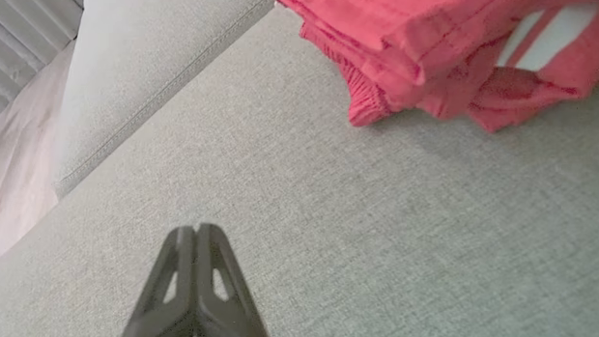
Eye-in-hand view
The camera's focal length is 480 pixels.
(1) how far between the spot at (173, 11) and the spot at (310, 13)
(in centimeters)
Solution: Approximately 49.1 centimeters.
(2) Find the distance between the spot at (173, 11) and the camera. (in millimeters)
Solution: The camera is 650 millimeters from the spot at (173, 11).
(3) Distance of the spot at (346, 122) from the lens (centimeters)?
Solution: I'd estimate 24.9 centimeters.
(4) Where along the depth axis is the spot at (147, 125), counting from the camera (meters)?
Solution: It's 0.428 meters away.
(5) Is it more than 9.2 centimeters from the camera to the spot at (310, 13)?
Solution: yes
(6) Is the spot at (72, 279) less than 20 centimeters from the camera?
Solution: no
